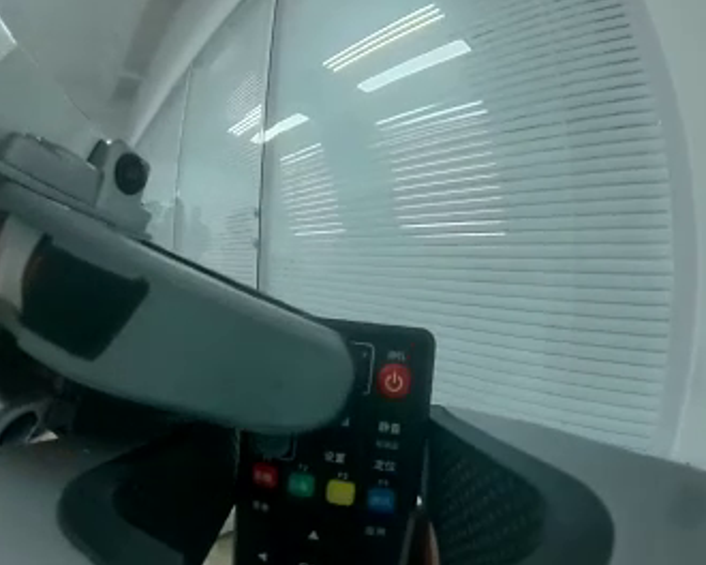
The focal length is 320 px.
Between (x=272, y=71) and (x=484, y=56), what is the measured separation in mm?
837

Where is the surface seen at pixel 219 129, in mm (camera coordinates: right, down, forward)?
(-633, -719, 1354)

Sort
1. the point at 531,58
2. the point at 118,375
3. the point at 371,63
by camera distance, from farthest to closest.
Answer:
the point at 371,63 > the point at 531,58 > the point at 118,375

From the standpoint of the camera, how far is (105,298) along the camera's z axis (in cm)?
5.2

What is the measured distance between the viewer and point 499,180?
0.55m

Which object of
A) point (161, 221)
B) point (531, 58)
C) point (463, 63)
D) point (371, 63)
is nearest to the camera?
point (531, 58)

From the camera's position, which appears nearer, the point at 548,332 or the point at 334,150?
the point at 548,332

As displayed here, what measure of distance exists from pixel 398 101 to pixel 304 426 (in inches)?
30.08

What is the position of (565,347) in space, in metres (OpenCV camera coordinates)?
(0.349, 0.112, 0.482)

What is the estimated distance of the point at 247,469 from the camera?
0.271 ft

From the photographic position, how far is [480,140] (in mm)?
560

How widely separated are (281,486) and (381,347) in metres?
0.05

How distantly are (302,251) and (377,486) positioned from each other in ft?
2.89

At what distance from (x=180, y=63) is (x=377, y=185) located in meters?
2.30

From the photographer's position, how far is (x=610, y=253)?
16.91 inches

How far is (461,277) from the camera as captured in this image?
608 mm

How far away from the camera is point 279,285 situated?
3.362 feet

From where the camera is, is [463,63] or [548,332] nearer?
[548,332]

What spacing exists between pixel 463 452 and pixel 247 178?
4.048 ft

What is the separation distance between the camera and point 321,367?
6.9 centimetres

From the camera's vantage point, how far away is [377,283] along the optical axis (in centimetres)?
74.7

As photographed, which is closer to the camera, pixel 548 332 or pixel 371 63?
pixel 548 332

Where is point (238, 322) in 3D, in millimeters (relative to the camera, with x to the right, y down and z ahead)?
(-22, 8, 62)
